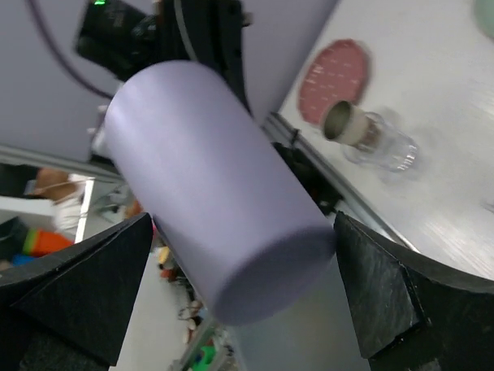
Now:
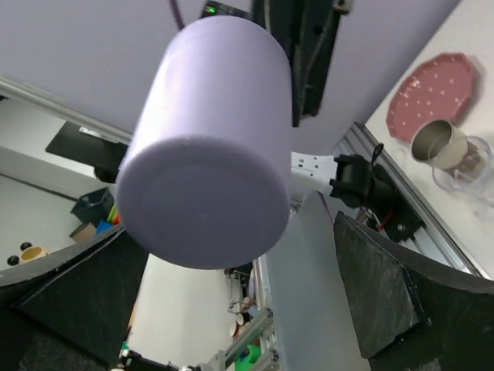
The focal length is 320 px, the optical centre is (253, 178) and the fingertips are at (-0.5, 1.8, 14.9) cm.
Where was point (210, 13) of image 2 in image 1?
[98, 6]
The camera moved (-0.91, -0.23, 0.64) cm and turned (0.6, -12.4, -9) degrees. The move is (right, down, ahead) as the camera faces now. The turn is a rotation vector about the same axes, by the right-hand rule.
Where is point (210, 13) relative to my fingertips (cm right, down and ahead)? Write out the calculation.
Match in image 1: (98, 6)
Lens distortion: small
Corrected for the turn = (98, 6) rotated by (-0.6, 12.4, 9) degrees = (202, 6)
Parallax in x = 202 - 210 = -8 px, too small to triangulate
Depth by eye ~ 30.3 cm
Right of the camera ~ -4.1 cm
Down from the camera ~ -15.8 cm
From the fingertips = (right, down, depth) - fingertips = (-4.1, -15.8, 30.3) - (-0.5, 1.8, 14.9) = (-3.6, -17.6, 15.4) cm
Between the fingers? no
